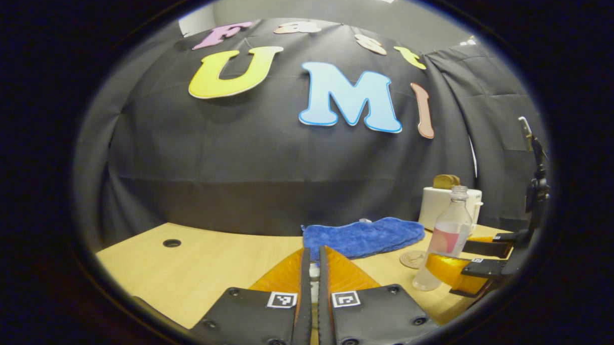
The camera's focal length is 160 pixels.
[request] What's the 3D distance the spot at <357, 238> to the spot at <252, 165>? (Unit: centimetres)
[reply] 36.2
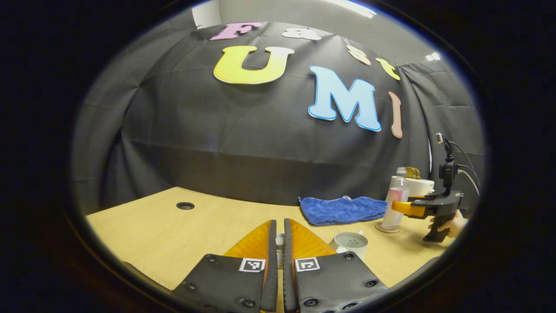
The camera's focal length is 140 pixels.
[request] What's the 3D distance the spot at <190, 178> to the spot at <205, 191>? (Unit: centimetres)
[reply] 8.5
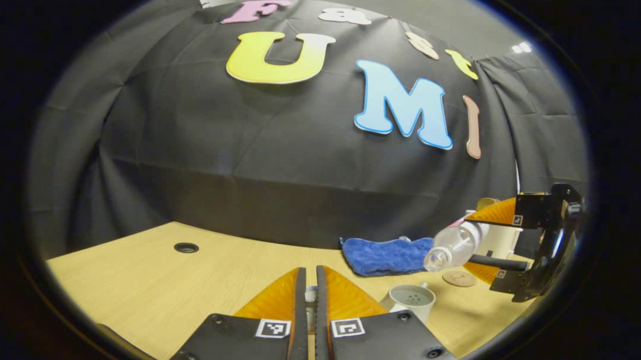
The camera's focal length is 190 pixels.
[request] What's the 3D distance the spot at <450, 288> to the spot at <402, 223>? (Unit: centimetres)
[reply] 28.7
